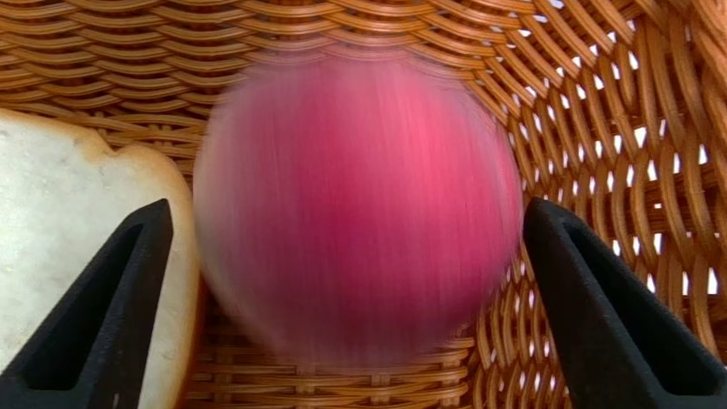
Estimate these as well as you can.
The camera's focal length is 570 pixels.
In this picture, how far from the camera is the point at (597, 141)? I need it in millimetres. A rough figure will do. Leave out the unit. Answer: 146
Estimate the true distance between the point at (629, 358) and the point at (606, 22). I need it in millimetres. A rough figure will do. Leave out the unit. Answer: 89
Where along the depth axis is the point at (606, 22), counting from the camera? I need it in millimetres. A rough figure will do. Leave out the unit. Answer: 141
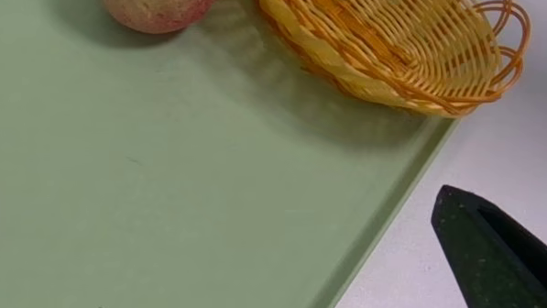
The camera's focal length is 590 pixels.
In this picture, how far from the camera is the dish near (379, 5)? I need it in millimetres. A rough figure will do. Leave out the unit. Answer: 385
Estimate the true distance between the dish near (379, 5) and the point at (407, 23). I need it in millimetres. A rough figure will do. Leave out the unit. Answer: 19
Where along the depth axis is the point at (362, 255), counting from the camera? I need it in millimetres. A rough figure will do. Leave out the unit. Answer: 320
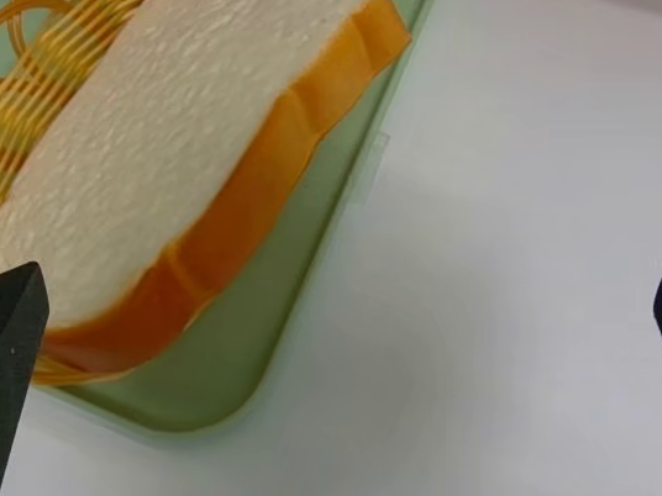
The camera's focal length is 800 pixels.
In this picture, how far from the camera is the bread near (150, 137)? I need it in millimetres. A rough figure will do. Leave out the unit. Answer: 238
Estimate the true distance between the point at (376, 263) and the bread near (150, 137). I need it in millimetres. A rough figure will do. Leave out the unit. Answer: 99
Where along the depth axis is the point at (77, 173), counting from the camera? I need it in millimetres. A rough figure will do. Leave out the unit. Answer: 248
